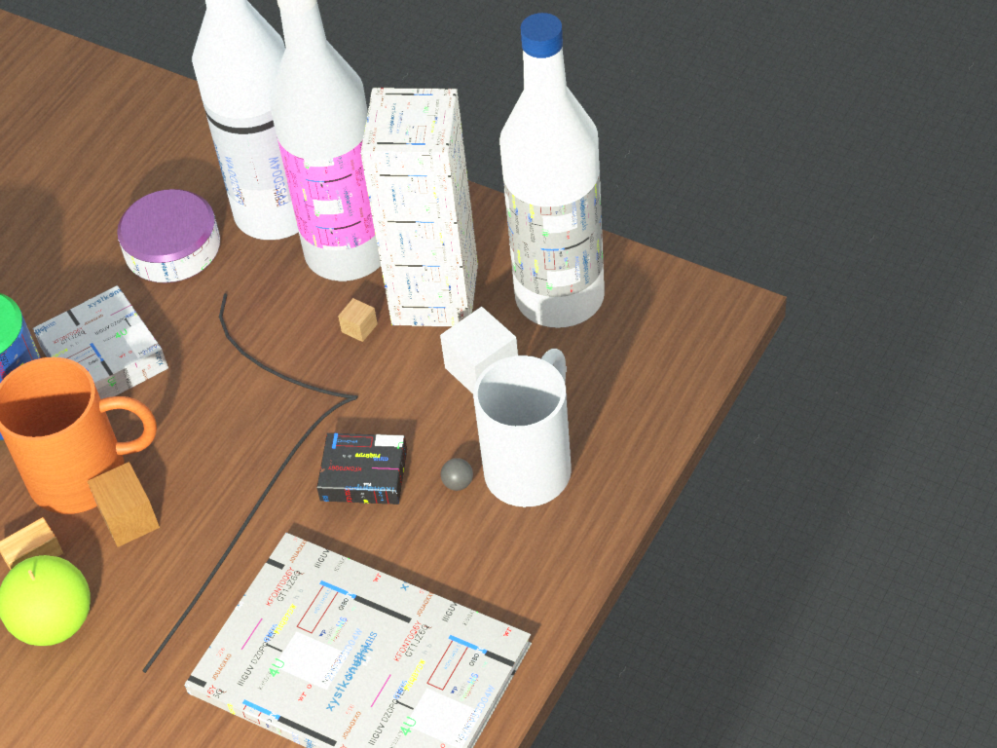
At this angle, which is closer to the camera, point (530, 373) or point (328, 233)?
point (530, 373)

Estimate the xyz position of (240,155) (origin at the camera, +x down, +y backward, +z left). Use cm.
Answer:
(-18.3, -160.9, 21.6)

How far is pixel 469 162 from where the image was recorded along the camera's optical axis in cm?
290.1

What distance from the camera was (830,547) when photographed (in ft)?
8.024

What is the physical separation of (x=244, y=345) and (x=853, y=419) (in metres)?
1.170

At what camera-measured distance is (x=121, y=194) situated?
1738 mm

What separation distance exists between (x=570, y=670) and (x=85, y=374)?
17.19 inches

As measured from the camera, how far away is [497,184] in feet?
9.413

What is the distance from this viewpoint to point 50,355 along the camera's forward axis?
159.4 centimetres

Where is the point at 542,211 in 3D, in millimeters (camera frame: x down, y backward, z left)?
(-126, -1496, -34)

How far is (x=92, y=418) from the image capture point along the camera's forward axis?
147.0 centimetres

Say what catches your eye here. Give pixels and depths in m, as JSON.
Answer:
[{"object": "box", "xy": [421, 205], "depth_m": 1.498}]

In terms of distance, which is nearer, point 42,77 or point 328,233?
point 328,233

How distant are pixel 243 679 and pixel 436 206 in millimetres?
391

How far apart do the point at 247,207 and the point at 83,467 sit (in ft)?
0.973

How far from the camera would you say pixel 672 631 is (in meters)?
2.388

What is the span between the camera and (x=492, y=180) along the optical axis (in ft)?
9.431

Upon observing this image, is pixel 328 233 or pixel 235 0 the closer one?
pixel 235 0
